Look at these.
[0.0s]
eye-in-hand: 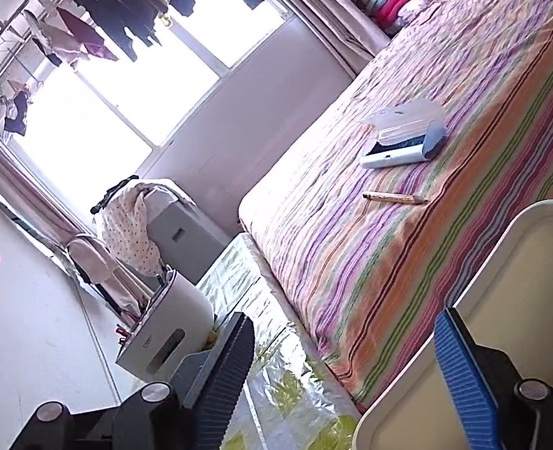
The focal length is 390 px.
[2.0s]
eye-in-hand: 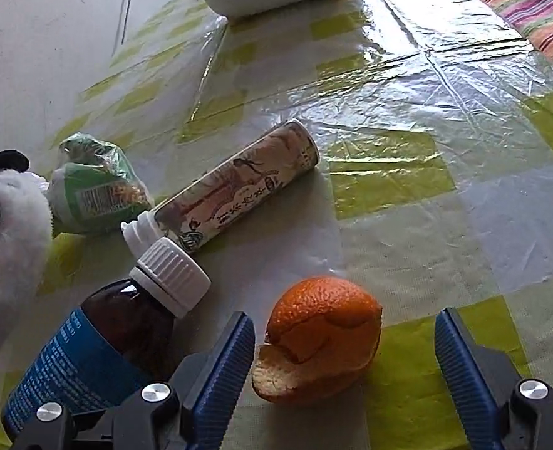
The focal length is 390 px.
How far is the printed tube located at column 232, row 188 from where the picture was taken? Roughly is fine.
0.2 m
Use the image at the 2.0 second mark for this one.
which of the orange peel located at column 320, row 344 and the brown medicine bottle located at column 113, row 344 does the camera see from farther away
The brown medicine bottle
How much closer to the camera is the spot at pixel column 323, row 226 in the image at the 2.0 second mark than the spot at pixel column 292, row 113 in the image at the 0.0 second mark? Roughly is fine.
2.7 m
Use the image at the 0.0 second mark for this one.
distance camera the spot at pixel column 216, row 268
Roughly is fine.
1.1 m
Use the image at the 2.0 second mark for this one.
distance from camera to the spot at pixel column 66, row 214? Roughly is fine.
0.2 m
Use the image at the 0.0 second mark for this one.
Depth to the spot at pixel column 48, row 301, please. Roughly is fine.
1.4 m
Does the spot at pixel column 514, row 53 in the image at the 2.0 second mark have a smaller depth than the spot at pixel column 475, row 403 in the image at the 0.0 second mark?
No
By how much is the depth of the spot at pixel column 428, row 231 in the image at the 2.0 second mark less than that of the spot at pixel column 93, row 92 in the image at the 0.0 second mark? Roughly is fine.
2.5 m
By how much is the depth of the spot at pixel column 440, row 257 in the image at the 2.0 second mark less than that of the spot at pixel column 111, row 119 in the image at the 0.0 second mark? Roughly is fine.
2.5 m
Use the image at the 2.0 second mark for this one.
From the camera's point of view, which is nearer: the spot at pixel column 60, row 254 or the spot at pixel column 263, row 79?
The spot at pixel column 60, row 254
